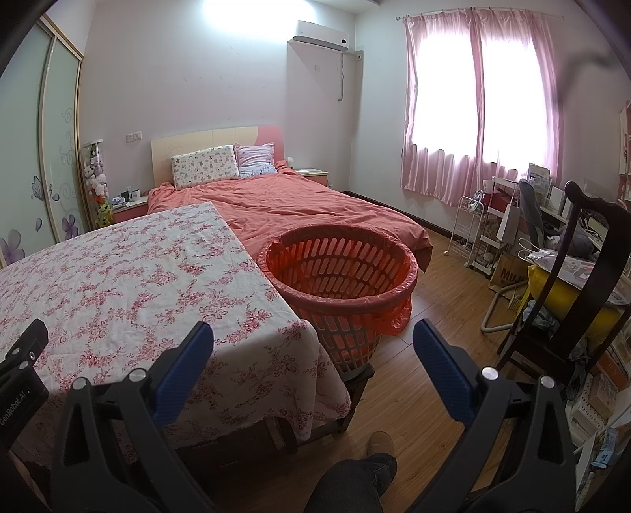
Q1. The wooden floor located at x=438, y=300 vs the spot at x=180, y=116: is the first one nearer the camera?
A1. yes

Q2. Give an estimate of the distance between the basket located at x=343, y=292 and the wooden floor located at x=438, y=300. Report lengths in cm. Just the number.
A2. 113.2

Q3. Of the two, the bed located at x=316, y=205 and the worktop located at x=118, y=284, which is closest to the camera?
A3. worktop

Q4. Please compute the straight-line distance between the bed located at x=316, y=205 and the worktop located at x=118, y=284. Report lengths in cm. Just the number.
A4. 130.3

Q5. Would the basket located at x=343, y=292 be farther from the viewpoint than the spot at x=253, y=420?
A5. yes

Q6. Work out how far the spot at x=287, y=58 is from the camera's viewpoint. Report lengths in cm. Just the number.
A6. 219.7

